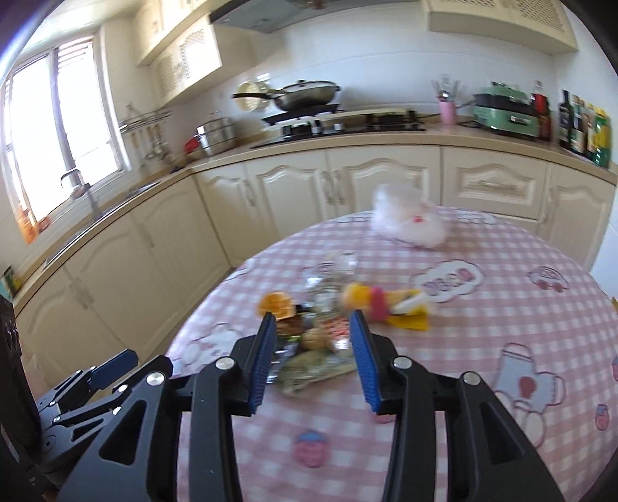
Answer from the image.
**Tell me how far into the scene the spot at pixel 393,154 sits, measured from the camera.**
697 millimetres.

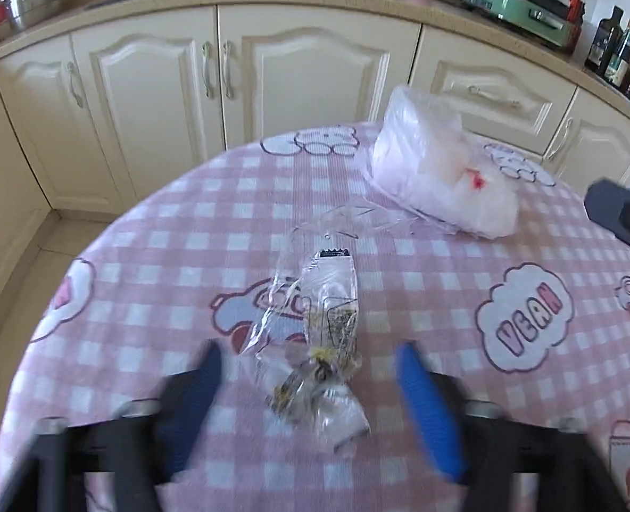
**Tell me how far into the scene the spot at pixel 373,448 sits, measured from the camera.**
121 millimetres.

